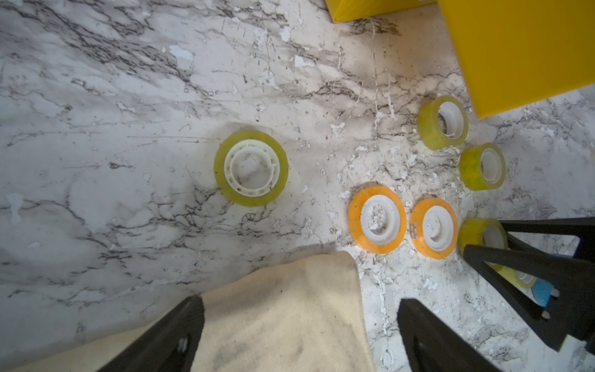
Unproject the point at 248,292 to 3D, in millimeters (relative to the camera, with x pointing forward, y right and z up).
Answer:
(135, -34, -62)

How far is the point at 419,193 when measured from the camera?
0.676 feet

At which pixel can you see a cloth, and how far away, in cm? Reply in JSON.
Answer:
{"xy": [279, 328], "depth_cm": 14.5}

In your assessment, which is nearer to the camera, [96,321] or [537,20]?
[537,20]

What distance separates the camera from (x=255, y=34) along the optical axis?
0.166 metres

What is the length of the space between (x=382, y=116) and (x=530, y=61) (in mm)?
107

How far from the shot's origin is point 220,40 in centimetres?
15.6

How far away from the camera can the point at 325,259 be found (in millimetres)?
153

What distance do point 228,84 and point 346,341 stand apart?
0.201m

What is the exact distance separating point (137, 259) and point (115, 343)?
4.1cm

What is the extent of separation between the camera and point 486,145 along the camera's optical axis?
220 millimetres

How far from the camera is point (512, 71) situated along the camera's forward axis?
10.3 centimetres

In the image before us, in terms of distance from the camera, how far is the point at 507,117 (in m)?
0.264

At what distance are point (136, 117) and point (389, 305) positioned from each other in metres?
0.236

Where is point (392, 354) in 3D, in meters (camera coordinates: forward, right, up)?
(0.180, 0.080, -0.133)

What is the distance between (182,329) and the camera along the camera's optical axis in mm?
84

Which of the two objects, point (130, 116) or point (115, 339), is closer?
point (115, 339)
